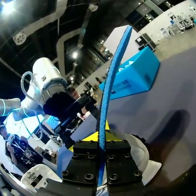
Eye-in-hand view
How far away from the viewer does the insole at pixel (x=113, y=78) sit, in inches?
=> The camera is 3.2 inches from the insole at pixel (x=113, y=78).
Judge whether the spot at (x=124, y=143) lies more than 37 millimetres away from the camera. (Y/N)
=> Y
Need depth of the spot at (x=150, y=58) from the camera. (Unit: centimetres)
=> Around 38.3 centimetres.
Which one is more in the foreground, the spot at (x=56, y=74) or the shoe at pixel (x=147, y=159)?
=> The shoe at pixel (x=147, y=159) is nearer the lens.
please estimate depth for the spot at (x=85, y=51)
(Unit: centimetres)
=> Depth: 697.5 centimetres.
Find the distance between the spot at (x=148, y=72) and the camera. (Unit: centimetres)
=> I'd say 35.0 centimetres.
